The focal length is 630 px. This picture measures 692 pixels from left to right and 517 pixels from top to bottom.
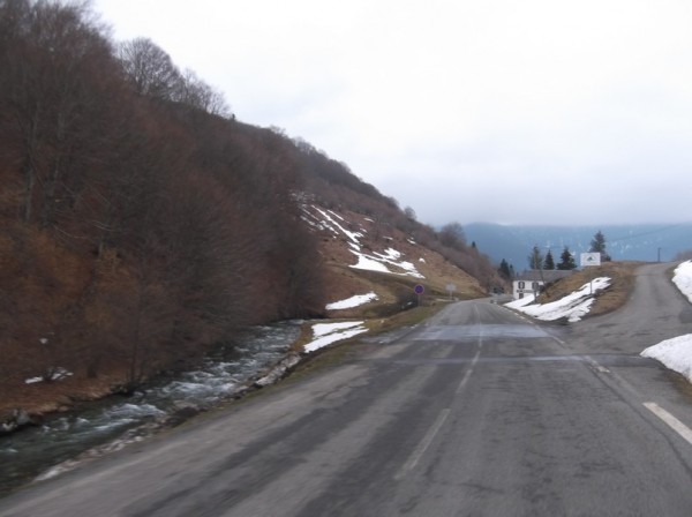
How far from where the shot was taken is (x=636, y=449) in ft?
24.1

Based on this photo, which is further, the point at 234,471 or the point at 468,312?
the point at 468,312

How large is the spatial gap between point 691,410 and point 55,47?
37.7m

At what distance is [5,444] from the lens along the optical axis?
13.1 metres

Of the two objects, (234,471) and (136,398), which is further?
(136,398)

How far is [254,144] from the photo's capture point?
247 feet

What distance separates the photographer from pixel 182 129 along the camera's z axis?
54.8 metres

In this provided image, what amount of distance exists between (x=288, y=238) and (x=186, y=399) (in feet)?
152

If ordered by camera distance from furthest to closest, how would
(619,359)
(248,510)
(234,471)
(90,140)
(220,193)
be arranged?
(220,193) > (90,140) > (619,359) > (234,471) > (248,510)

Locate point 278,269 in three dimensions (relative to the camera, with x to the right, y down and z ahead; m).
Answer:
(-6.71, 1.09, 62.75)

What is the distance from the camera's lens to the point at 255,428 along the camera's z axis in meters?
9.53

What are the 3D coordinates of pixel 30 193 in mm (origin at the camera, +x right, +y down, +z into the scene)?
(-16271, -3361, 32531)

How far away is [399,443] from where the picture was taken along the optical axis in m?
8.13

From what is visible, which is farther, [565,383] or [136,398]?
[136,398]

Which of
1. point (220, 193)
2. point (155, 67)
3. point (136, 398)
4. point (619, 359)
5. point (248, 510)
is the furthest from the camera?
point (155, 67)

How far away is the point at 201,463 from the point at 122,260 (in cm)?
2944

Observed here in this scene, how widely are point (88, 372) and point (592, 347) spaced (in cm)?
1711

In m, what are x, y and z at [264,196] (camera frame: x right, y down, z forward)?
(-8.19, -6.21, 63.50)

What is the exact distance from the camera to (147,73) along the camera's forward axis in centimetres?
6225

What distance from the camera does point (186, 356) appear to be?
2689 cm

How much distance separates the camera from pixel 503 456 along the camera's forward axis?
7301 millimetres

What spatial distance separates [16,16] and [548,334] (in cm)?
3684

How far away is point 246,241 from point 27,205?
16845 mm
